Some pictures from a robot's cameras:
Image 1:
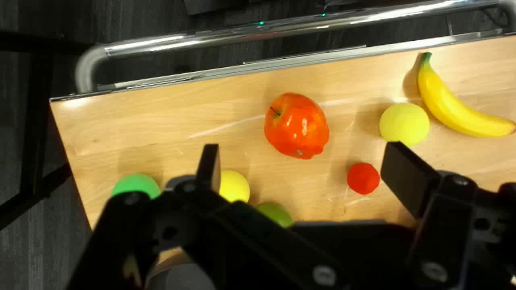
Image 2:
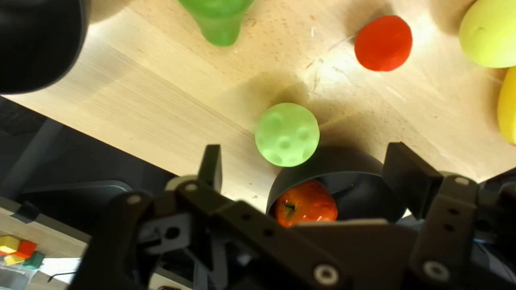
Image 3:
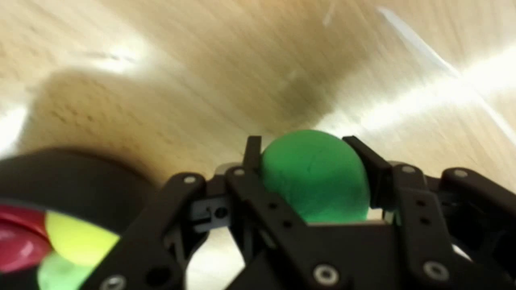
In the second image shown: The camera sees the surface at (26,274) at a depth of 0.945 m.
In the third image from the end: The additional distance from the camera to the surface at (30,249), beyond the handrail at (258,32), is 0.861 m.
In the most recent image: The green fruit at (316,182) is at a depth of 0.121 m.
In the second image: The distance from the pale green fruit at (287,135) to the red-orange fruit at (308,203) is 0.118 m.
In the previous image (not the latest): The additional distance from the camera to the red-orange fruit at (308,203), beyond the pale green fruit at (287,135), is 0.081 m.
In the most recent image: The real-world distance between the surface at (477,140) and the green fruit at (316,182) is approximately 0.128 m.
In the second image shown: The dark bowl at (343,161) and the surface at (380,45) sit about 0.126 m from each other.
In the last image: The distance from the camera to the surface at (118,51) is 0.152 m.
